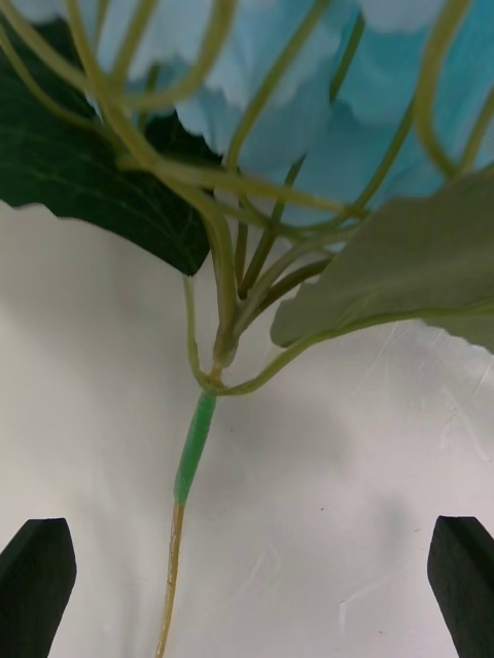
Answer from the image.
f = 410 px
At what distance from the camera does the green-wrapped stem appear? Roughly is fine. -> 13 centimetres.
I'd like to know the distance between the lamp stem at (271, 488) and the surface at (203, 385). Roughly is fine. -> No lamp stem in view.
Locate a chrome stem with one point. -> Chrome stem not found.
